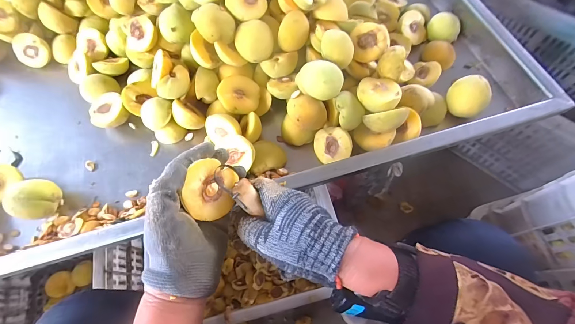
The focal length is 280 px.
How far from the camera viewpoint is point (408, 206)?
79.3 cm

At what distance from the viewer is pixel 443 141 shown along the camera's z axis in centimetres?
38.7

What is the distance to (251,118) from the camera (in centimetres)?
42.5

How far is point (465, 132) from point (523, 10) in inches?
26.95

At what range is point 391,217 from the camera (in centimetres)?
79.9

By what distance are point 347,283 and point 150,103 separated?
0.38 m

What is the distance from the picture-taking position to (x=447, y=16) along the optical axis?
0.52 metres

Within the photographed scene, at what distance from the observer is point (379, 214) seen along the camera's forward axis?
80.4 cm

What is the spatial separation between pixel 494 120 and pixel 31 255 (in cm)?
64.0

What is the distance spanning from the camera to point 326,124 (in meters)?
0.44

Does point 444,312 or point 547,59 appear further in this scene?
point 547,59

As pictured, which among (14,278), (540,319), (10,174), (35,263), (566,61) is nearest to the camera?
(540,319)

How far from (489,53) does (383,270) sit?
480 mm

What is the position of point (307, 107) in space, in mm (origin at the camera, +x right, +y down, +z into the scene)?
(29, -78, 398)

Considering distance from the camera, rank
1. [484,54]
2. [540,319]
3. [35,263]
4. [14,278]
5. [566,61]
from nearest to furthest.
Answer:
[540,319] → [35,263] → [484,54] → [14,278] → [566,61]

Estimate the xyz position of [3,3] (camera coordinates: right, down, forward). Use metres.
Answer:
(-0.522, -0.291, 0.507)

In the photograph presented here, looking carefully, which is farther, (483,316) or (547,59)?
(547,59)

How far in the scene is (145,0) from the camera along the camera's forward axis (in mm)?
466

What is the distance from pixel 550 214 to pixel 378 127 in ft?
0.93

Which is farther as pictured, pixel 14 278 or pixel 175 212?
pixel 14 278

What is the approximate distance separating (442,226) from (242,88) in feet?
1.15

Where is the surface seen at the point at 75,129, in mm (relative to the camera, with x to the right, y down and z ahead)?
(-370, -57, 480)

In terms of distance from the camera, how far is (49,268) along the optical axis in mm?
758
